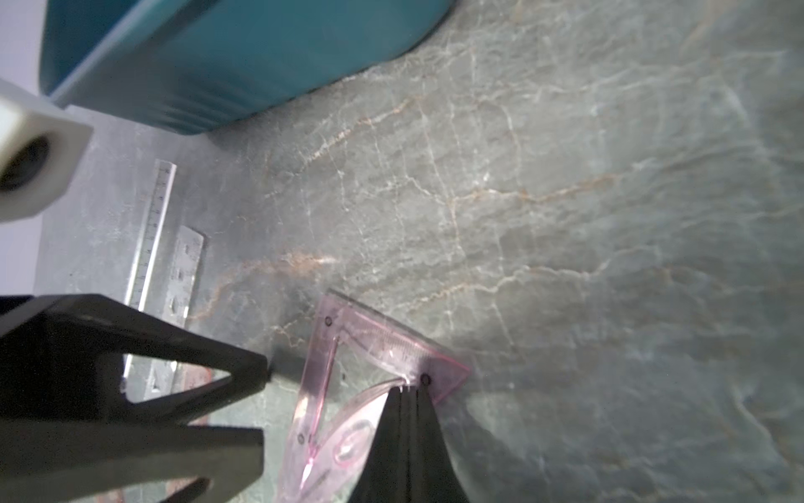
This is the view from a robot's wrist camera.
Hit the dark teal storage box at pixel (177,65) from its left side, as seen in the image: would it move toward the picture's middle?
yes
For the shortest reach from an image edge to the dark teal storage box at pixel (177,65), should the arm enter from the right or left edge?
left
